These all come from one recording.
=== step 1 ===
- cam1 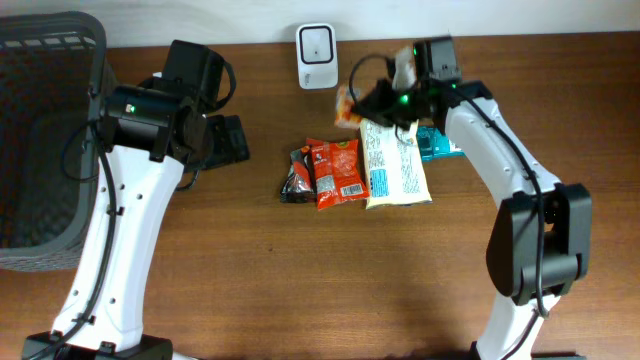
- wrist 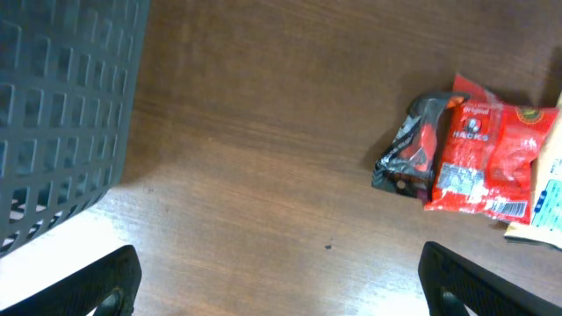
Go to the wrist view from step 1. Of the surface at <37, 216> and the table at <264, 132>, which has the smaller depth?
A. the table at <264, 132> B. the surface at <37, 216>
B
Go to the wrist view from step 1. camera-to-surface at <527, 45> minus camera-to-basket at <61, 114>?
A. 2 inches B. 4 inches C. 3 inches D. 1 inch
B
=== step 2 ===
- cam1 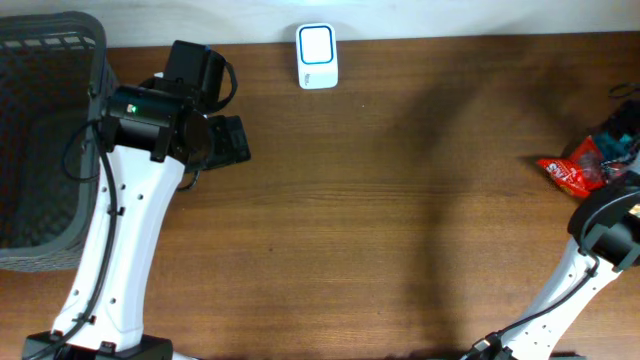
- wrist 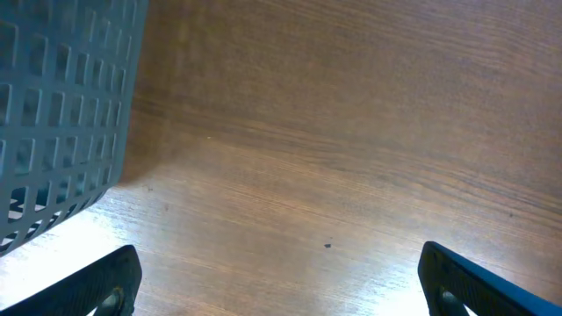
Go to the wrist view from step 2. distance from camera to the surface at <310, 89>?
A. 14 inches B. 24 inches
A
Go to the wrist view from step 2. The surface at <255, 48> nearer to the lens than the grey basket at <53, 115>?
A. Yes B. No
B
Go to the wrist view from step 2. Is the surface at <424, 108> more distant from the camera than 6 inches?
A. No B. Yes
B
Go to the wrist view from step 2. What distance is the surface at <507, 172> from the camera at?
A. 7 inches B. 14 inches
B
